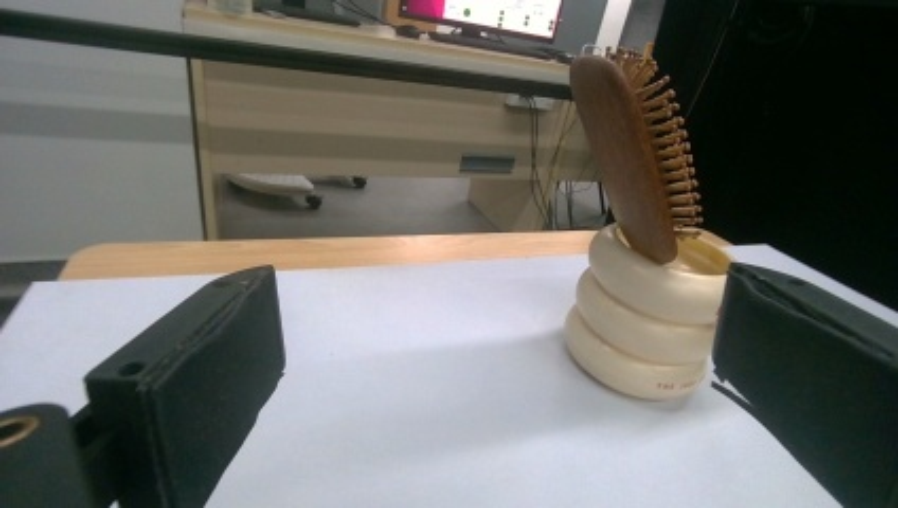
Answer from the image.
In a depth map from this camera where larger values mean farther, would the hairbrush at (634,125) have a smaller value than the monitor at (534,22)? yes
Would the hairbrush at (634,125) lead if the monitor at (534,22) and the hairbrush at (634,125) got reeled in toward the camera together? yes
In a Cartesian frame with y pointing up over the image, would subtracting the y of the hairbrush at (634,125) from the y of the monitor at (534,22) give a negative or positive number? positive
